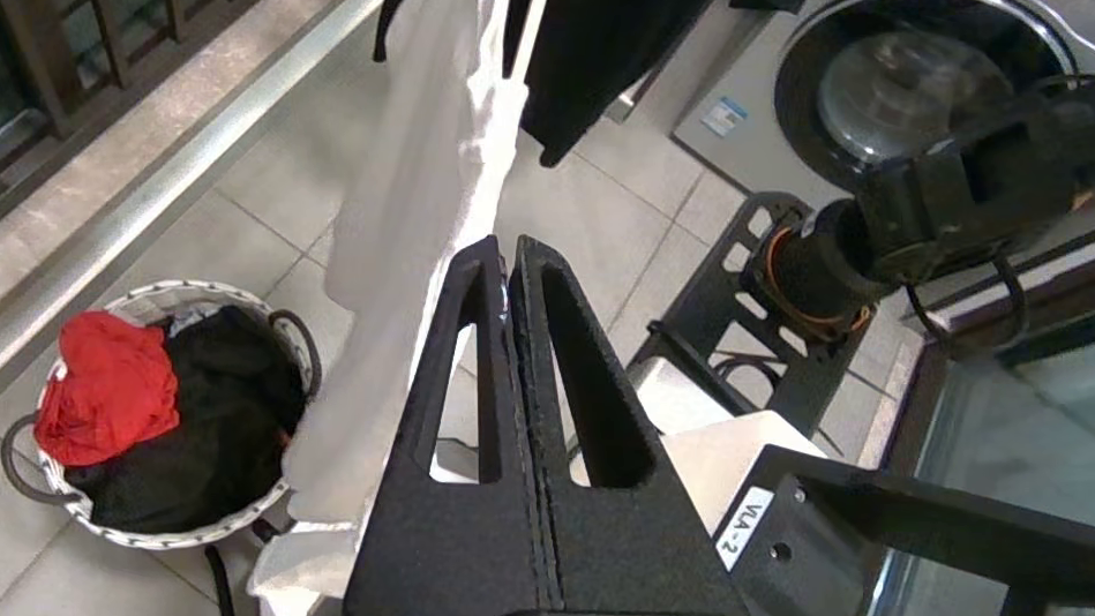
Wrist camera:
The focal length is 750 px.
How far away from the viewer does the red cloth at (107, 400) sit? Round it. 98cm
The red cloth at (107, 400) less wide than 10cm? Answer yes or no. No
How far into the scene is the laundry basket at (81, 506), counting from the camera? Round it. 97cm
Taking depth into account, what's the distance between the red cloth at (107, 400) and the black garment at (220, 434)? Round it. 15cm
